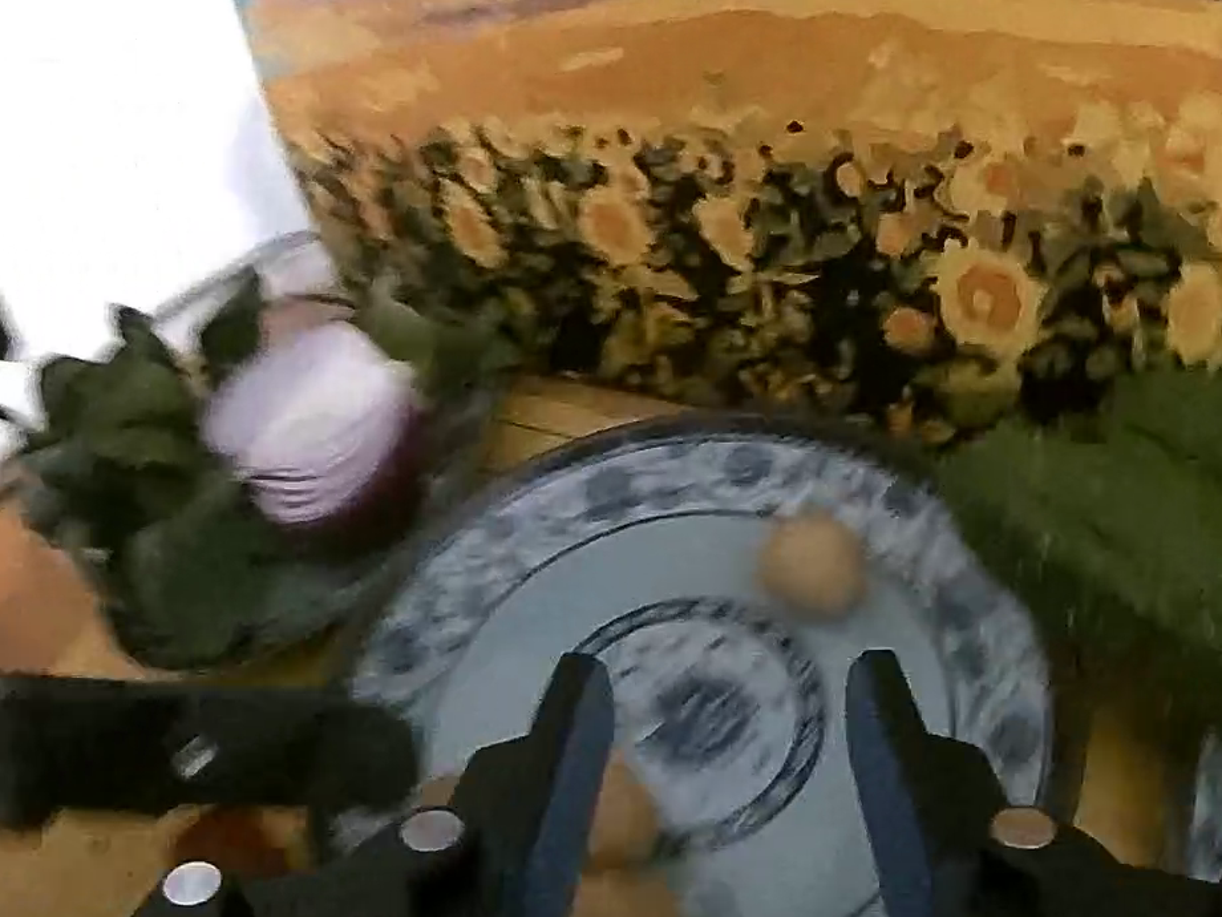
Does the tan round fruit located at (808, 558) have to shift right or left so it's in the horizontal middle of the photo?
left
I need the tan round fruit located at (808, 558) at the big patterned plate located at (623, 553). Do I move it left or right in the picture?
left
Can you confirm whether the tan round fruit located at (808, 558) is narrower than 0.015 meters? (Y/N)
N.
